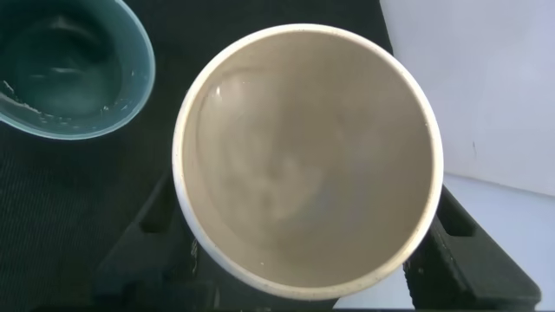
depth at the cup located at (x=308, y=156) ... 12.1 centimeters
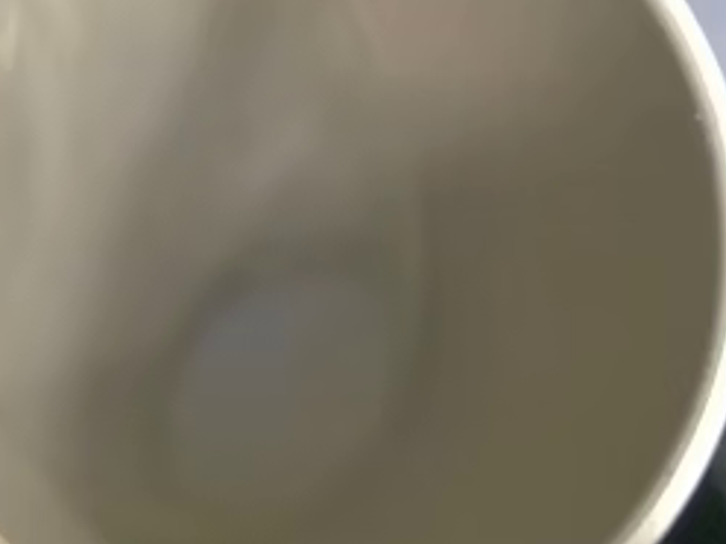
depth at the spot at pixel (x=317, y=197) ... 12.0 centimeters
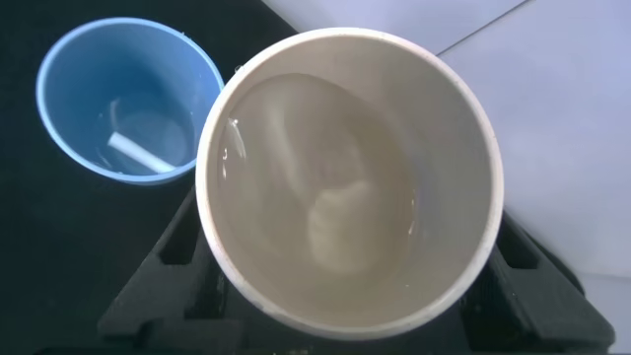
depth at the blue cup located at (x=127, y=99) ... 22.5 centimeters
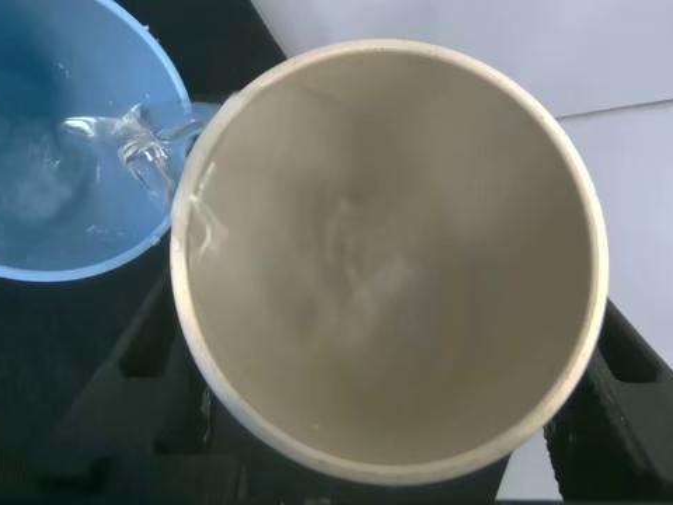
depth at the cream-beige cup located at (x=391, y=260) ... 11.9 centimeters
